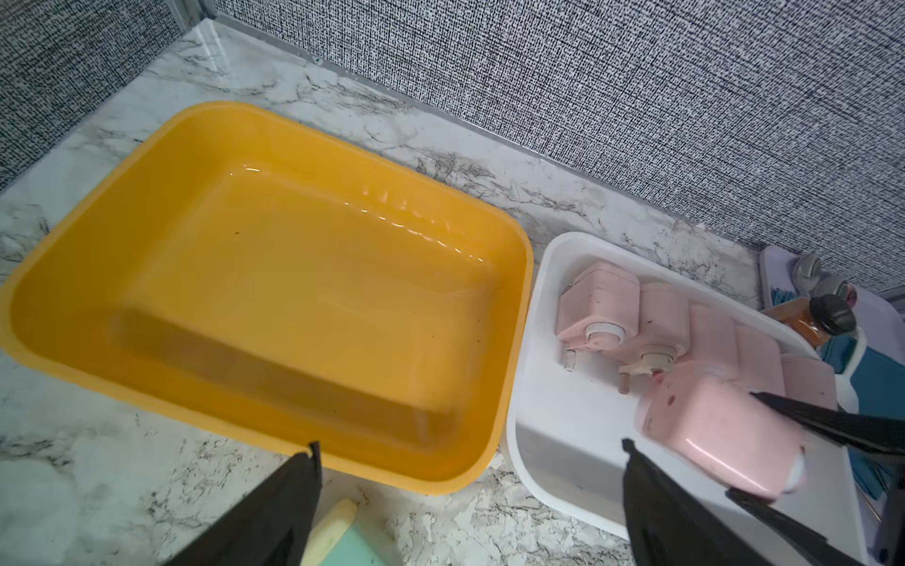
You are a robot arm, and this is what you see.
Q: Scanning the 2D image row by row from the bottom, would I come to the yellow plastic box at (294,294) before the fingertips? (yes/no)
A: no
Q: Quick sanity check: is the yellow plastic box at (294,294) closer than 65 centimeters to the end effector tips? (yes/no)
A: yes
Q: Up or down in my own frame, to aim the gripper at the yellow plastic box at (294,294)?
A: down
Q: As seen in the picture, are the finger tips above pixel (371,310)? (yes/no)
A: no
